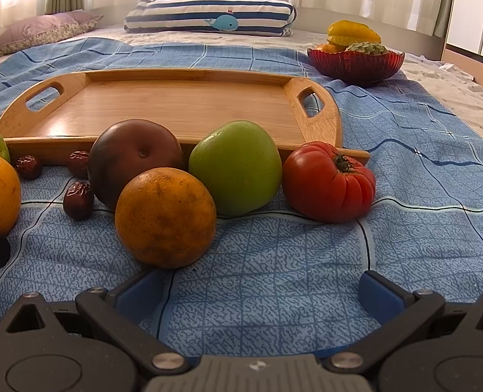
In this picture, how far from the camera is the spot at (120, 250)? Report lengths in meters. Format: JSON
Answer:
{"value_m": 0.160}
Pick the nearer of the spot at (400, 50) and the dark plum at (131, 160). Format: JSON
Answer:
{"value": "dark plum at (131, 160)"}
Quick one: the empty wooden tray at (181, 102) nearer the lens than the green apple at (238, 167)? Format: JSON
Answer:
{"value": false}
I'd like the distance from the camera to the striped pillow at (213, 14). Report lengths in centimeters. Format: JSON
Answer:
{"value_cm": 107.4}
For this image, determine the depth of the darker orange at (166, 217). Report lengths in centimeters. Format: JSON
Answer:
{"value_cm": 13.8}
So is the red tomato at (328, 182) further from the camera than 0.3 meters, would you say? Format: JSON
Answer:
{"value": false}
